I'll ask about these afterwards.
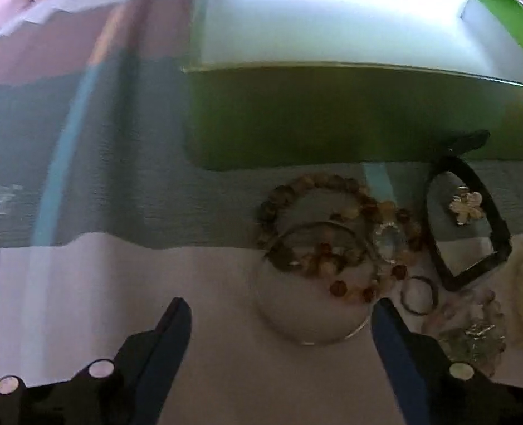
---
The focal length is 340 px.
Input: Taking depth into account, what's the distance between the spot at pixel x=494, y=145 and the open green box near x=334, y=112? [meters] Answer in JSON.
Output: {"estimate_m": 0.121}
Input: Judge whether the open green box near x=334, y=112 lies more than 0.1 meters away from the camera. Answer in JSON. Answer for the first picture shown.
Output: {"estimate": true}
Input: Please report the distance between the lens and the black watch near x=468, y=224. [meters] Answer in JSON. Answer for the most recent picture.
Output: {"estimate_m": 0.175}
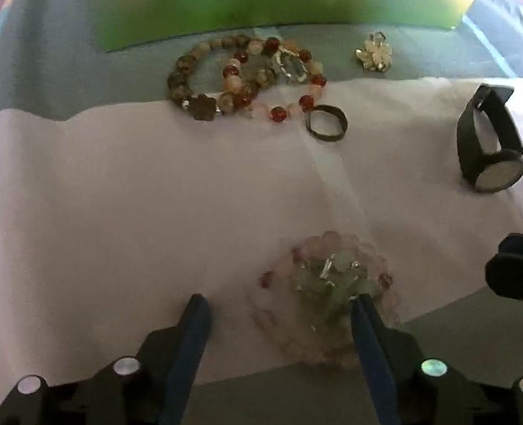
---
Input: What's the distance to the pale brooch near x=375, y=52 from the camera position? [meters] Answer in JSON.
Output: {"estimate_m": 0.179}
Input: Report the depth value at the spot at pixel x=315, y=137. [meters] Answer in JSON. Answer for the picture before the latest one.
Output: {"estimate_m": 0.170}
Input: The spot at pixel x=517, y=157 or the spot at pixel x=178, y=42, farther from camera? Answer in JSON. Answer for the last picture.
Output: {"estimate": "spot at pixel x=178, y=42"}
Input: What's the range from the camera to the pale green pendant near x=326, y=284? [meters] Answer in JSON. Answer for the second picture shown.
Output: {"estimate_m": 0.130}
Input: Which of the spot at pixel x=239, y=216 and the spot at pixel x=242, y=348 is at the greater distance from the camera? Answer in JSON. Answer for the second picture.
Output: {"estimate": "spot at pixel x=239, y=216"}
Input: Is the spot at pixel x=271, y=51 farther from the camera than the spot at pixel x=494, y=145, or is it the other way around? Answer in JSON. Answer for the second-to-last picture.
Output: {"estimate": "spot at pixel x=271, y=51"}
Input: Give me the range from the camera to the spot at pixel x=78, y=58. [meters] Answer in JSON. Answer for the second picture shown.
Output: {"estimate_m": 0.166}
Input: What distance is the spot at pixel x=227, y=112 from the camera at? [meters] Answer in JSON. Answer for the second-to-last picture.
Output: {"estimate_m": 0.150}
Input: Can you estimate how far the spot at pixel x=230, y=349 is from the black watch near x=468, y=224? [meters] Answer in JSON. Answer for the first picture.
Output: {"estimate_m": 0.150}
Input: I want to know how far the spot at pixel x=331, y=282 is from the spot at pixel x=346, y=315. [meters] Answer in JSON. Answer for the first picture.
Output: {"estimate_m": 0.018}
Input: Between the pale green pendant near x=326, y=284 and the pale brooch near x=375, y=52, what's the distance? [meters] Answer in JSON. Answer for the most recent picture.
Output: {"estimate_m": 0.139}
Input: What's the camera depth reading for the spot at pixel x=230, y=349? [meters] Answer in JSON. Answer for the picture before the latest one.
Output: {"estimate_m": 0.145}
